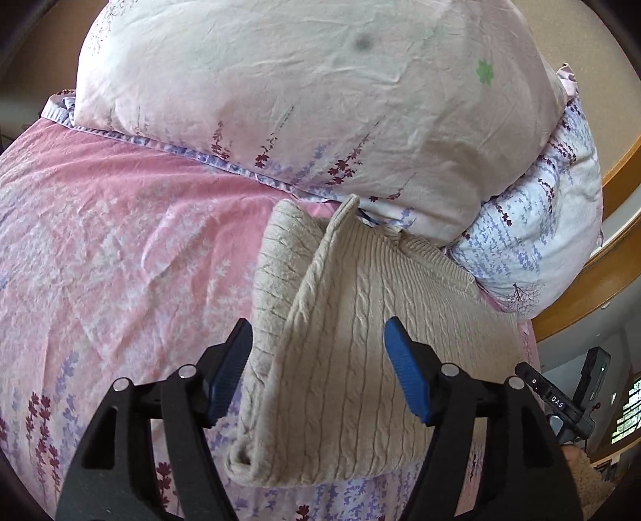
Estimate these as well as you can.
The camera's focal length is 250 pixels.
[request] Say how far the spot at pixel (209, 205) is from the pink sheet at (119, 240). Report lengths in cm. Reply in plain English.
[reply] Taking depth into account, the spot at pixel (209, 205) and the pink sheet at (119, 240) are 8.0 centimeters apart.
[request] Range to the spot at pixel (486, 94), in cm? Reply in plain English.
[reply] In this image, the depth of the spot at pixel (486, 94) is roughly 13.2 centimeters.
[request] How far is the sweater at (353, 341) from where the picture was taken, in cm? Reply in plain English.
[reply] The sweater at (353, 341) lies at roughly 16.3 centimeters from the camera.
